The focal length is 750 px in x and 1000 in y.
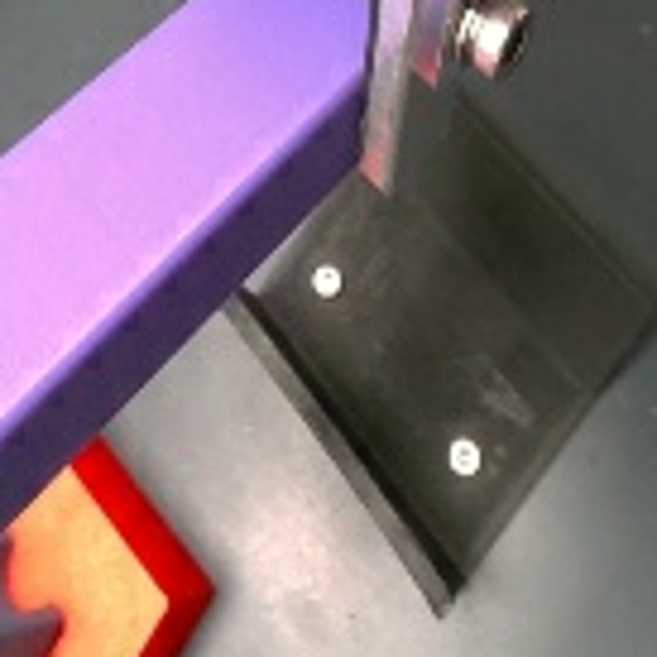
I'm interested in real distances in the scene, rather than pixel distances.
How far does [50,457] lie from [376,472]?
0.159 metres

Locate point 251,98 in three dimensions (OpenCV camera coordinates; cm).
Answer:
(-1.5, -3.4, 14.4)

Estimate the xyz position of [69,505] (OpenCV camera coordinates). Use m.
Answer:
(-0.098, 0.050, 0.283)

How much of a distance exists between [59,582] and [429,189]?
0.183 meters

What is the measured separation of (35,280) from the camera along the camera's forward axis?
127 millimetres

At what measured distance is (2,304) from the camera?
0.409 ft

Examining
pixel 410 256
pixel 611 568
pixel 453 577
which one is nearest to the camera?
pixel 453 577

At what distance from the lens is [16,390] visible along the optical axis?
0.120m

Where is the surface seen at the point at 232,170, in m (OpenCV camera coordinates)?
(-0.018, -0.022, 0.138)

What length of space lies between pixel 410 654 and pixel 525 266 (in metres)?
0.119

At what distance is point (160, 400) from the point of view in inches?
13.15

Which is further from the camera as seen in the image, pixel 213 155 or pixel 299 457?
pixel 299 457

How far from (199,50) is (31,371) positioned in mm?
58

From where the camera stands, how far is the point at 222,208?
13.6cm

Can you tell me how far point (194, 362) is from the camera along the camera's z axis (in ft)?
1.093

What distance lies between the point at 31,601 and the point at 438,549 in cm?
15.1

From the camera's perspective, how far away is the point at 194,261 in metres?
0.136

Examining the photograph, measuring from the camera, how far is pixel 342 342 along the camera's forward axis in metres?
0.312

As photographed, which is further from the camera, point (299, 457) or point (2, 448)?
point (299, 457)

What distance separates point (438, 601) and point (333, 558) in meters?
0.086

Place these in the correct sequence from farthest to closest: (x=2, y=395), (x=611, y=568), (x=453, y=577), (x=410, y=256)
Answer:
(x=410, y=256)
(x=611, y=568)
(x=453, y=577)
(x=2, y=395)

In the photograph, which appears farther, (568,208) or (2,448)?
(568,208)

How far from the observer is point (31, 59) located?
37.3cm
